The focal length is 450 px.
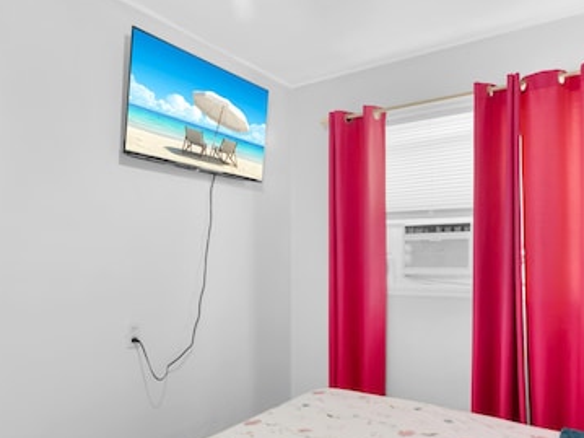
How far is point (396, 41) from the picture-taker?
8.34ft

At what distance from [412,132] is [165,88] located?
1.38 m

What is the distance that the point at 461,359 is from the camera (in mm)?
2375

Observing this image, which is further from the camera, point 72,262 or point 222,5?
point 222,5

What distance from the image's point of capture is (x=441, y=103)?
8.22 feet

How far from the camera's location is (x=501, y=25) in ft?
7.77

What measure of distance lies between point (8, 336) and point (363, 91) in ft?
7.52

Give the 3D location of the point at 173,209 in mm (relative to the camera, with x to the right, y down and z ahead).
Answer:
(-607, -41, 2287)

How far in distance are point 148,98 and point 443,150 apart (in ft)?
5.15

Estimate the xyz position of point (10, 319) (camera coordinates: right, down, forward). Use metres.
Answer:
(-1.05, 0.38, 1.63)

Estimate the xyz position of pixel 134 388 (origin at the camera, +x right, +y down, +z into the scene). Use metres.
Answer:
(-0.74, 0.79, 2.01)

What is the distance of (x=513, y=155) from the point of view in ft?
7.19

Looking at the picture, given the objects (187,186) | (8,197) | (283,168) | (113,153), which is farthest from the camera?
(283,168)

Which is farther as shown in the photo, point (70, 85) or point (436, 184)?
point (436, 184)

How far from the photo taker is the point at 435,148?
2567 millimetres

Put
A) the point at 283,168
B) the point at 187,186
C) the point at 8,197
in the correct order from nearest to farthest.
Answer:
the point at 8,197, the point at 187,186, the point at 283,168

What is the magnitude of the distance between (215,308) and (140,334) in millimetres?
502

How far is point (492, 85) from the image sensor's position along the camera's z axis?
2.35m

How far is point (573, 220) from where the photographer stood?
2064mm

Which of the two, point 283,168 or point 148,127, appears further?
point 283,168

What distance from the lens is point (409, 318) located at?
2565mm

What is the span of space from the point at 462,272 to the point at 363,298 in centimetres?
57

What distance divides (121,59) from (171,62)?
242 millimetres
